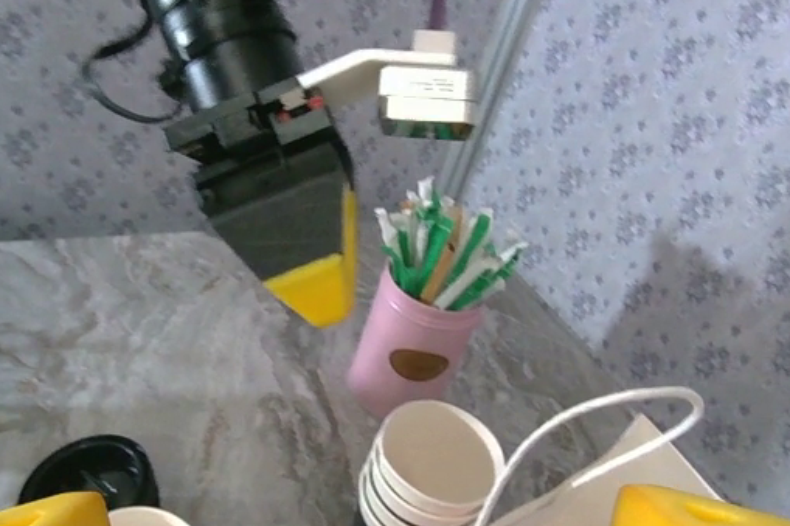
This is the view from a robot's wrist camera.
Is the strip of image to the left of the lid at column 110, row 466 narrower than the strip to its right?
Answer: Yes.
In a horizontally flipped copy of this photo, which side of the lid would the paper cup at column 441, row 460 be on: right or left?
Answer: Left.
